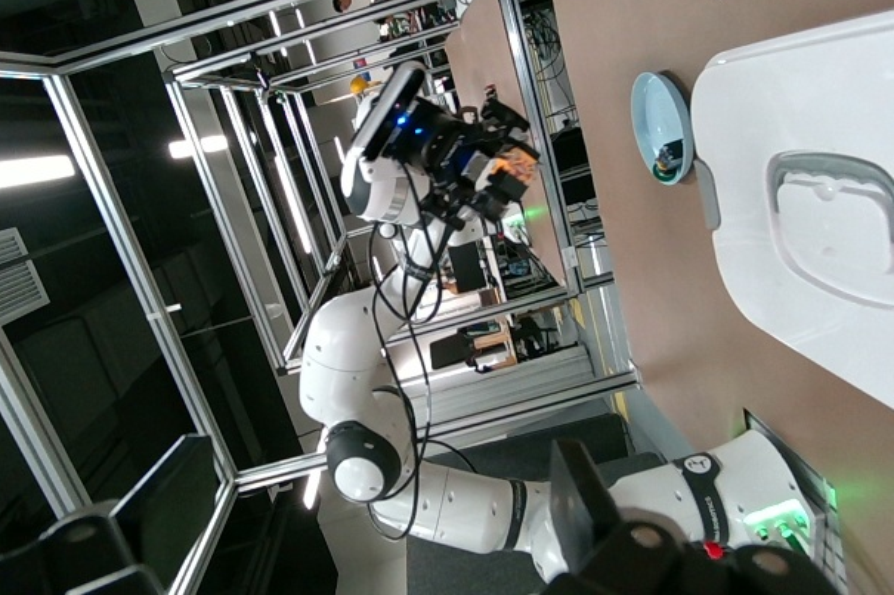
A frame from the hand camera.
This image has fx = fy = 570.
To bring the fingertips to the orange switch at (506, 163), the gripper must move 3.8 inches to the right, 3.6 inches up and 16.7 inches forward.
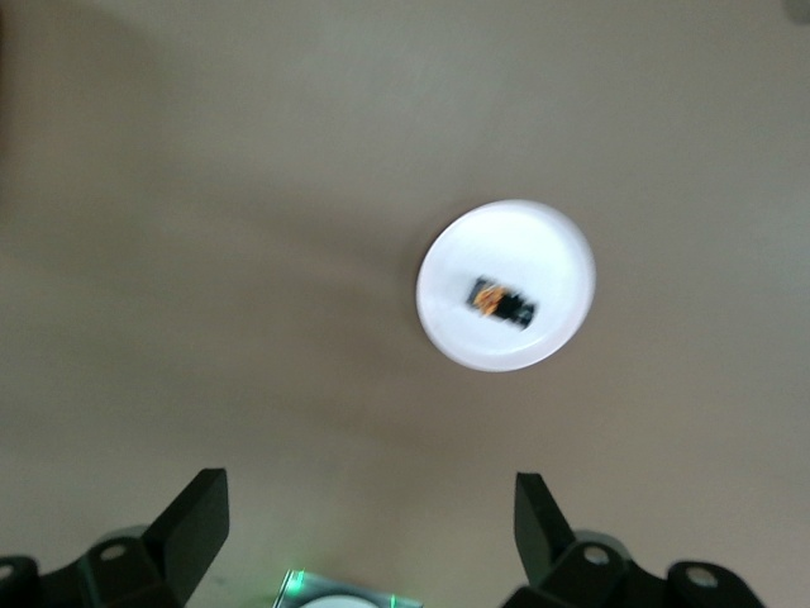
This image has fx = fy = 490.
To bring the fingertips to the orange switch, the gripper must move 4.6 inches to the right, 0.7 inches up and 14.5 inches forward.
